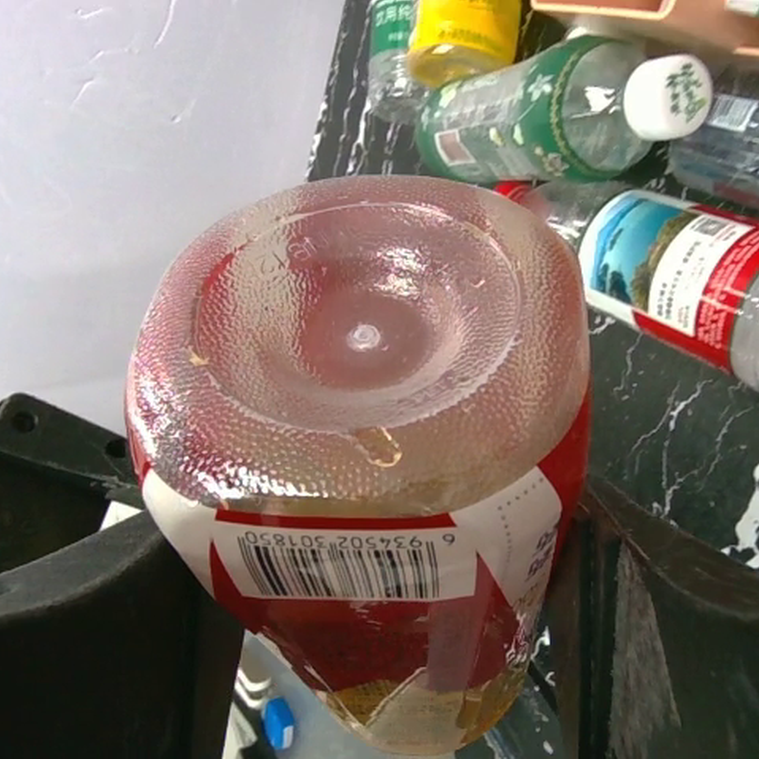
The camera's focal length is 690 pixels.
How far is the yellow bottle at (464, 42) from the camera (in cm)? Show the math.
Actual span ≈ 6.5 cm
Opposite edges: (411, 42), (517, 42)
Span in the image = 517 - 411 = 106 px
Depth = focal length · actual span / span in the image = 690 · 6.5 / 106 = 42.3 cm
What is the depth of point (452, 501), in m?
0.080
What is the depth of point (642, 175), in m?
0.370
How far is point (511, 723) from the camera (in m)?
0.466
